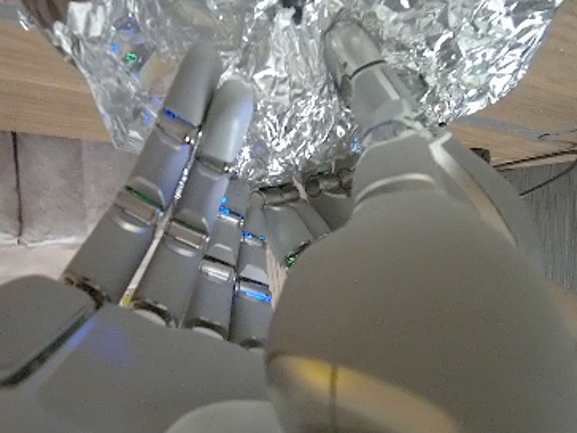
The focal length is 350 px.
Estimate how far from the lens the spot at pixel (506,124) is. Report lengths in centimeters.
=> I'd estimate 39.5 centimeters.
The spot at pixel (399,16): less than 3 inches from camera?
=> No.
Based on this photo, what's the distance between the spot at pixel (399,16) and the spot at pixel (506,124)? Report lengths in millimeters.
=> Around 314 millimeters.
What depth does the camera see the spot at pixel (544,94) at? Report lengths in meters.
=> Roughly 0.311 meters.
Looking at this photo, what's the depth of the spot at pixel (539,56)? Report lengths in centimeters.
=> Approximately 24.5 centimeters.
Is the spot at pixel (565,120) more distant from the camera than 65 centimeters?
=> No.
